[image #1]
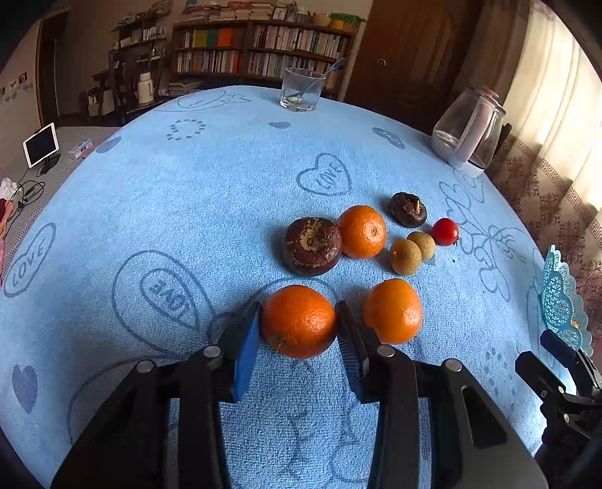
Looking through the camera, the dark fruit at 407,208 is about 20.3cm away.
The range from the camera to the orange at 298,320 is 10.0cm.
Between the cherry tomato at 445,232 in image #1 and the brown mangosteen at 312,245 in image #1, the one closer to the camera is the brown mangosteen.
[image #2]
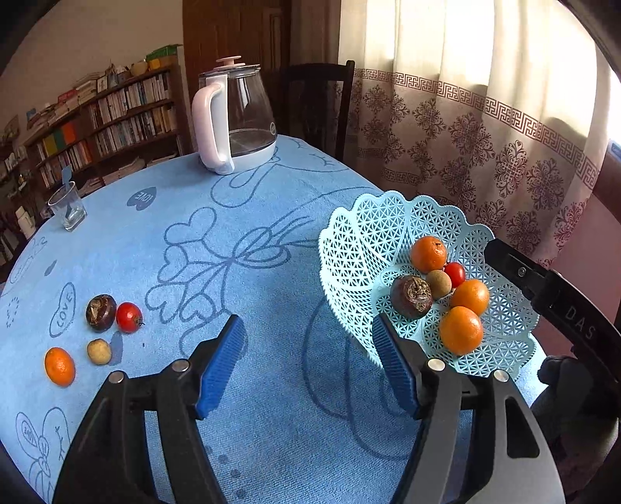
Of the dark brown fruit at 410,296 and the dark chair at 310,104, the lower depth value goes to the dark brown fruit.
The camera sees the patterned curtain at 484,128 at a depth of 42.0cm.
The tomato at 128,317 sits 16.7cm from the camera.
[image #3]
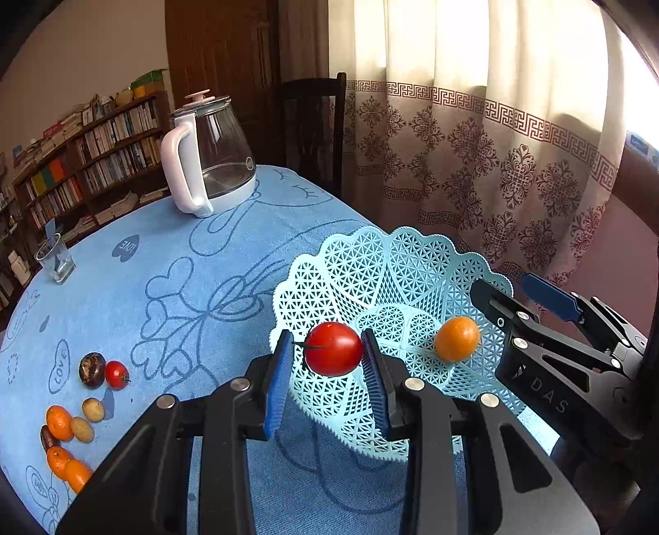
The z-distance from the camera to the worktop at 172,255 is 30.9cm.
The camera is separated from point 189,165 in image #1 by 19.9cm.
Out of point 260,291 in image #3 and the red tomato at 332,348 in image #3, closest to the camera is the red tomato at 332,348 in image #3.
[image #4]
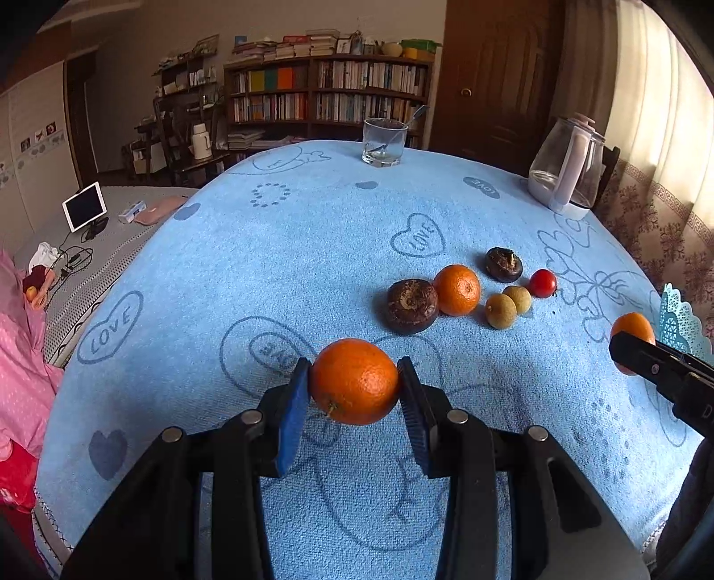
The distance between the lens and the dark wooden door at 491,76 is 127.7cm.
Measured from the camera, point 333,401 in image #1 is 10.3cm away.
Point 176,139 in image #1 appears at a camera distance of 22.3cm.
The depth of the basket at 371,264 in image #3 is 25.4cm.
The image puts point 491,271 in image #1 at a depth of 20.2cm.
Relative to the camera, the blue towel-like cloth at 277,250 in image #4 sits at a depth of 24.4cm.
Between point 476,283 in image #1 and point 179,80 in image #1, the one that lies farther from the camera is point 179,80 in image #1.
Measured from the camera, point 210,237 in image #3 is 33.4cm away.
